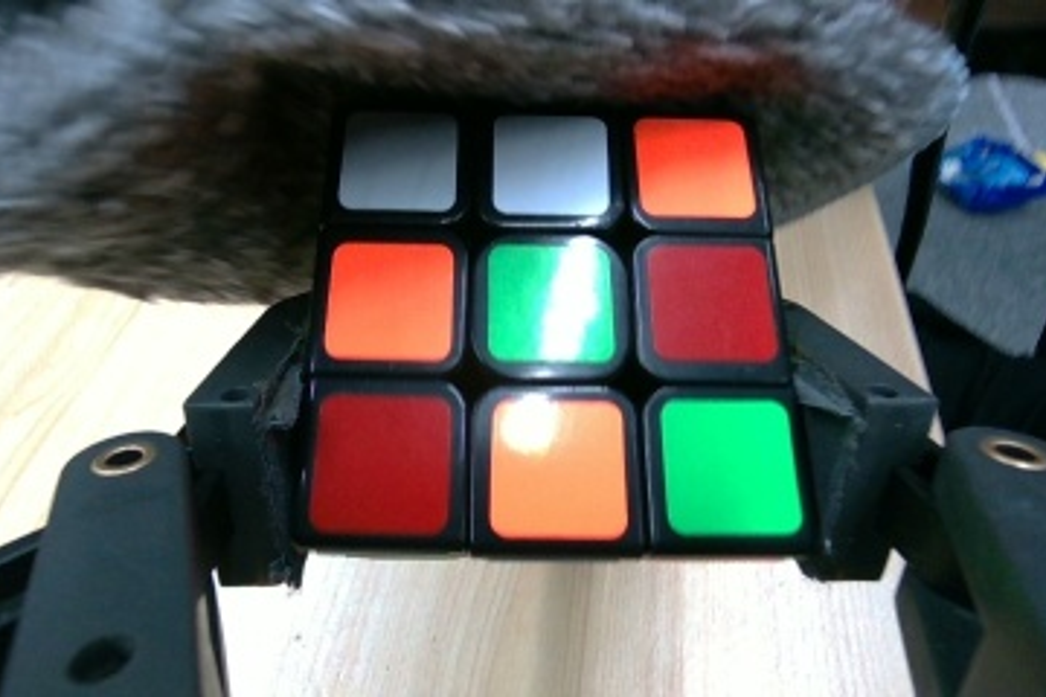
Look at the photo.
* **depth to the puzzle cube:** 83 mm.
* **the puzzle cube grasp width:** 61 mm.
